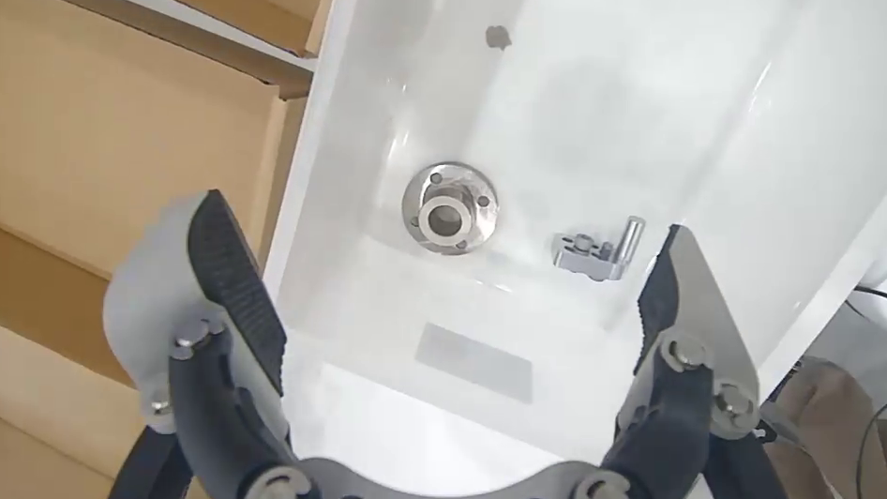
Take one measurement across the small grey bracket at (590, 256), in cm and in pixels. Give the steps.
Actual size ≈ 4.8 cm
Opposite edges: (554, 265), (637, 246)
Size in the image = √((637 - 554)² + (265 - 246)²) = 85 px
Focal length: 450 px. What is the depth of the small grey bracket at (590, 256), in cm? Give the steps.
Distance = focal length × actual size / size in the image = 450 × 4.8 / 85 = 25.4 cm
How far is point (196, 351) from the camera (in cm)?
8.2
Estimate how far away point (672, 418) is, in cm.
7.3
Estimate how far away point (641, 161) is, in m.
0.24
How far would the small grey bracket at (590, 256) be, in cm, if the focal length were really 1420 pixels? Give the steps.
Distance = focal length × actual size / size in the image = 1420 × 4.8 / 85 = 80.2 cm
